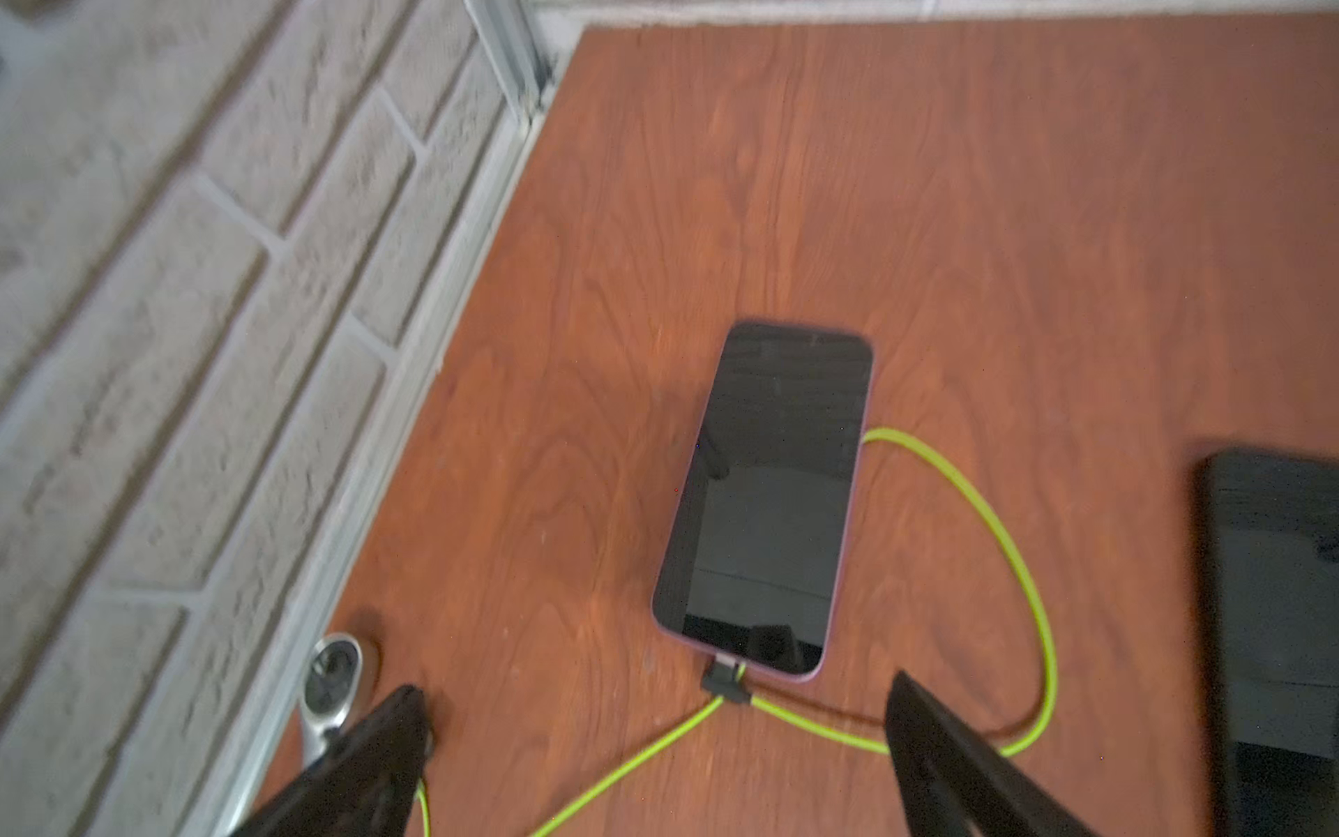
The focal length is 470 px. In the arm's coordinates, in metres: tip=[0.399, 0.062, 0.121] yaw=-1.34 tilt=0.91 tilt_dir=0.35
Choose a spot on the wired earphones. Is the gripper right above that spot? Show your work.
Wired earphones: pixel (978, 506)
Going straight down, the gripper lands at: (700, 678)
Error right in the image: about 0.120 m
Error up in the image: about 0.061 m
Image right, in the arm's axes = (cos(yaw), sin(yaw)) = (cos(-1.34), sin(-1.34)) = (0.229, -0.973)
Image up, in the arm's axes = (-sin(yaw), cos(yaw)) = (0.973, 0.229)
Move = error right * image right + error up * image up = 0.120 * (0.229, -0.973) + 0.061 * (0.973, 0.229) = (0.087, -0.103) m
Target = tip + move = (0.399, 0.062) + (0.087, -0.103) = (0.486, -0.041) m
Length of the move = sqrt(0.087^2 + (-0.103)^2) = 0.135 m
Lined up (within 0.02 m)? 0.135 >= 0.02, so no
